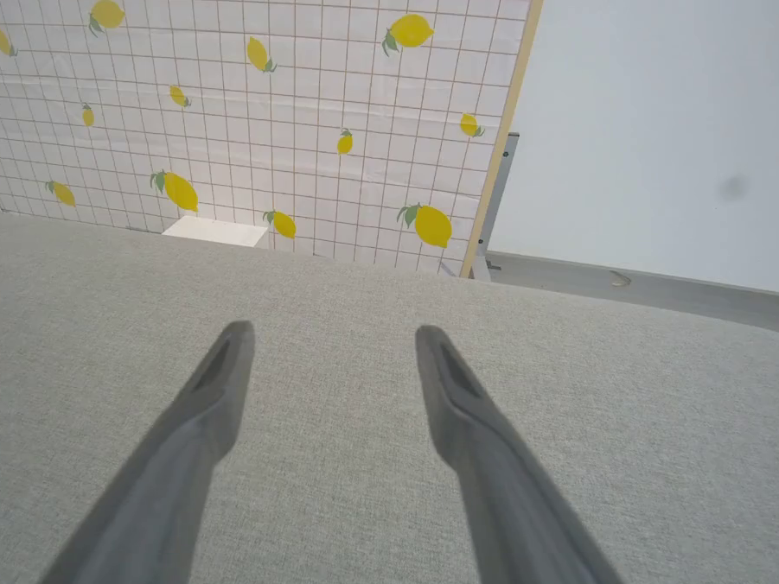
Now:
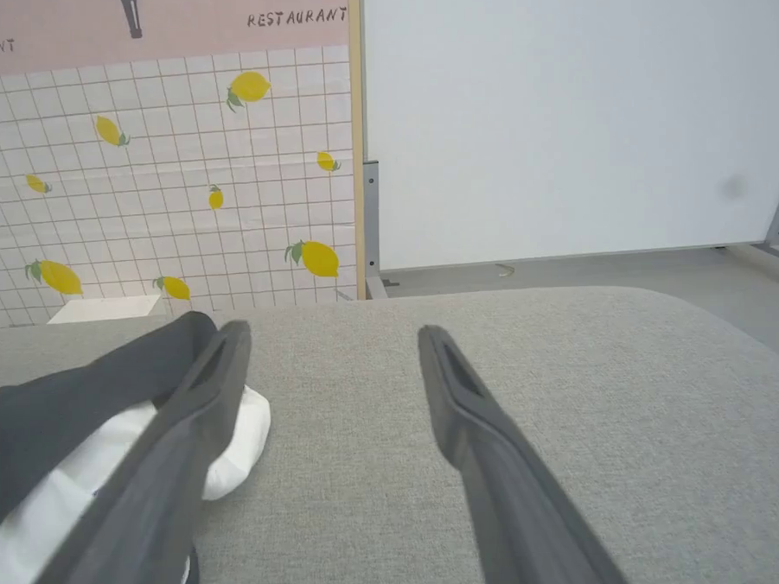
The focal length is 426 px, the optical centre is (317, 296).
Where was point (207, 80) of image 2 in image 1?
[368, 17]
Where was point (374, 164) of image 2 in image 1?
[514, 137]
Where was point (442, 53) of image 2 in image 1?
[625, 29]
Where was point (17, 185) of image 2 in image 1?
[160, 94]
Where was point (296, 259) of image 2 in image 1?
[409, 221]
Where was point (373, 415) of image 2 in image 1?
[529, 404]
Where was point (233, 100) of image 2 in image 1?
[389, 43]
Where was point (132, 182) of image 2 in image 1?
[268, 111]
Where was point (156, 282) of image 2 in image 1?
[267, 215]
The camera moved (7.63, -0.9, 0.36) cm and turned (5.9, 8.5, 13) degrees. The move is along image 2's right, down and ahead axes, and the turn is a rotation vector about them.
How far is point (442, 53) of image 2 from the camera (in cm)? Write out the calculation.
Match in image 1: (625, 29)
Lens distortion: too large to triangulate
Depth by eye ~ 90.6 cm
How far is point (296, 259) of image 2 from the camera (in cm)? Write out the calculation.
Match in image 1: (409, 221)
Lens distortion: small
Corrected for the turn = (409, 221) rotated by (-5.9, -8.5, -13) degrees = (330, 255)
Parallax in x = 330 - 296 = 34 px
Pixels from centre = 330 - 317 = 13 px
Depth = (focal length * move right - pixels from centre * move ahead) / parallax = (426 * 7.63 - 13 * 0.36) / 34 = (3250.38 - 4.68) / 34 = 3245.7 / 34 = 95.5 cm
